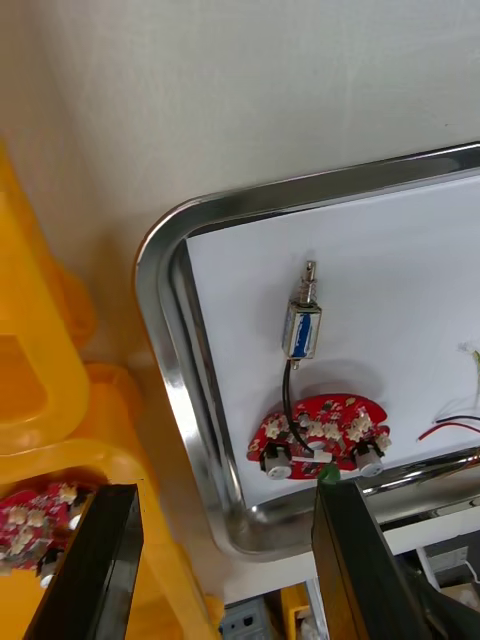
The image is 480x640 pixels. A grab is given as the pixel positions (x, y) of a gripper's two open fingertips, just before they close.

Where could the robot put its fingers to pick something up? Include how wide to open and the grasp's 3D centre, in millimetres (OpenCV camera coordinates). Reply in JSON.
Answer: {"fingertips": [[268, 305], [334, 309]], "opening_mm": 38, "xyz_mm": [39, -2, 216]}

